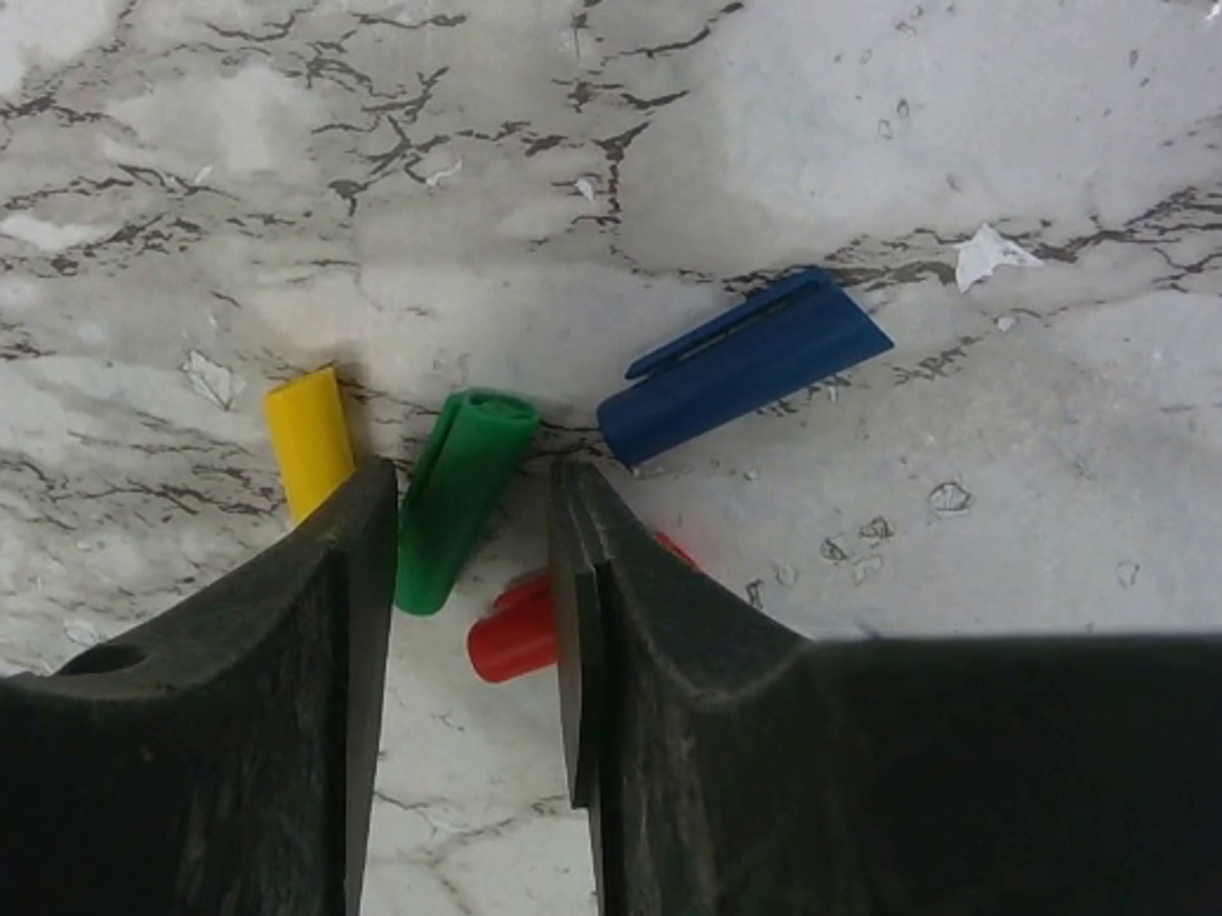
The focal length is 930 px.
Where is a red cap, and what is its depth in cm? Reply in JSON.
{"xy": [516, 625], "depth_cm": 15.4}
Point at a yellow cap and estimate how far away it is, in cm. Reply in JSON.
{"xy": [311, 443], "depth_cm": 15.0}
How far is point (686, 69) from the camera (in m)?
0.127
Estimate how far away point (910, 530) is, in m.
0.143
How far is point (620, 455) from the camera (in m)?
0.139
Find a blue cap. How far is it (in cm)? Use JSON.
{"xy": [745, 363], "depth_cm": 12.9}
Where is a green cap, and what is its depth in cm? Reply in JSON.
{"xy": [467, 488], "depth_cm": 14.7}
